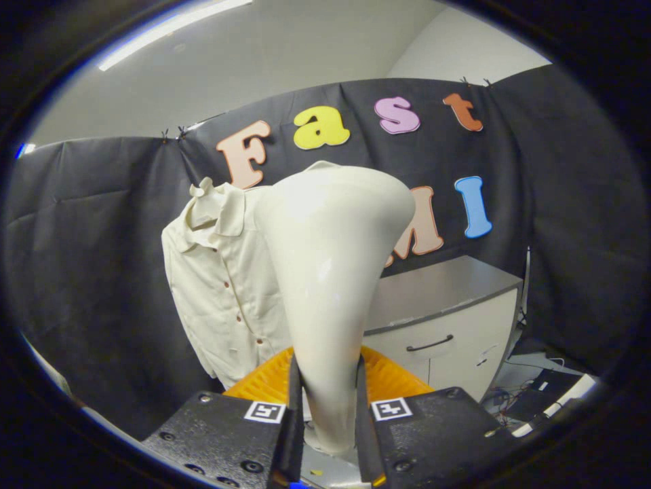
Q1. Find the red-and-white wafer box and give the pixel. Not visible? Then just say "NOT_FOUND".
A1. NOT_FOUND

Q2. Along the viewing direction, how far away is the grey-topped white cabinet? Round it. Not visible? Then just say "NOT_FOUND".
A2. It's roughly 0.38 meters from the lens.

Q3. is there a cream button-up shirt here
Yes or no?
A3. yes

